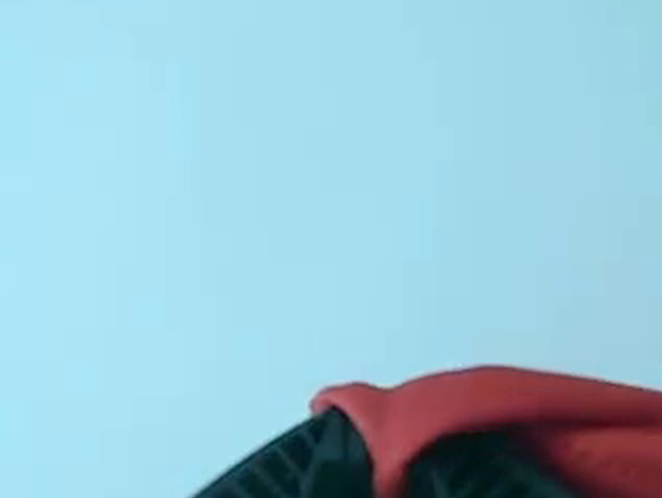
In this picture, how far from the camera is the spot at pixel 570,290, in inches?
approximately 21.1 in
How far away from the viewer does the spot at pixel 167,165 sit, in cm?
approximately 55.4 cm
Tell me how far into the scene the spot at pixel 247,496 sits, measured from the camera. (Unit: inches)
approximately 4.3 in
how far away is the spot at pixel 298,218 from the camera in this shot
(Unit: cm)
approximately 54.9 cm
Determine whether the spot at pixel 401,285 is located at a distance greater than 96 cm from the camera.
nope
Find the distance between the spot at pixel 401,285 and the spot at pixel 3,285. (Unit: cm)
approximately 22.8 cm
